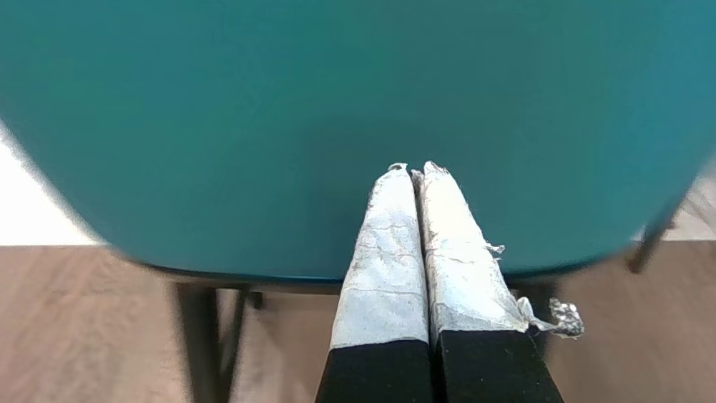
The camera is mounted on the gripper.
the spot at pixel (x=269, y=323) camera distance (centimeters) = 92.3
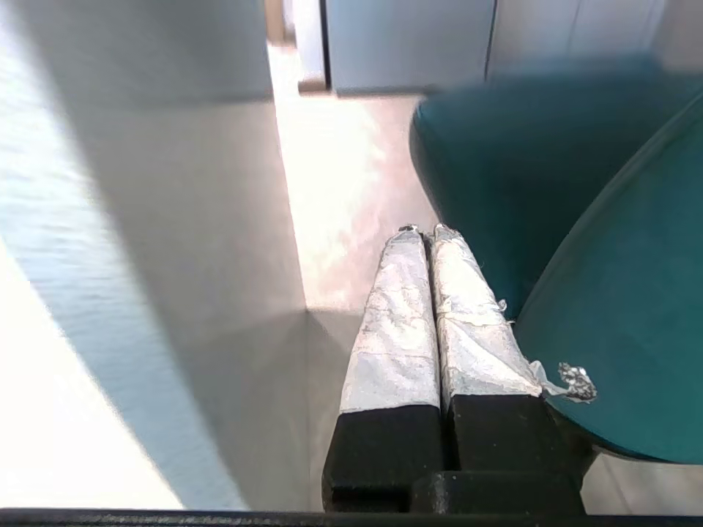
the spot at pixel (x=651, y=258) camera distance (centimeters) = 18.2
